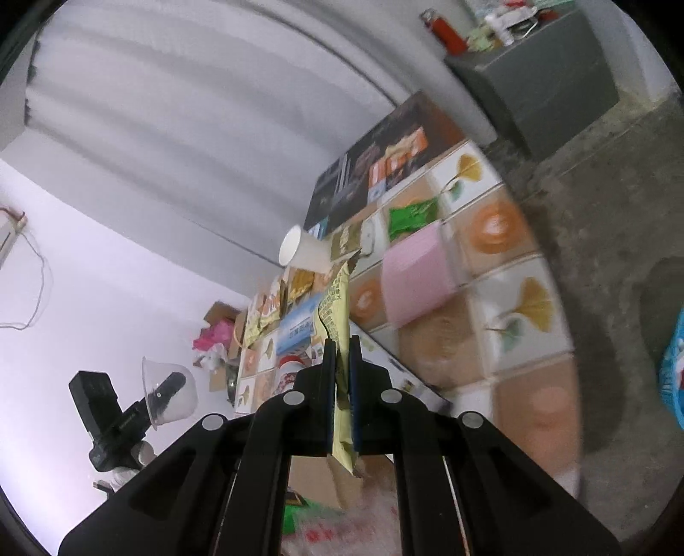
Q: Say the depth of pixel (497, 121).
A: 28.0 inches
Q: Can you tell how far pixel (309, 249) is from the camera?
A: 17.0 inches
Q: Are the camera and pixel (286, 221) separated by more than 30 inches?
A: Yes
Q: What's the depth to pixel (216, 190)?
A: 43.4 inches
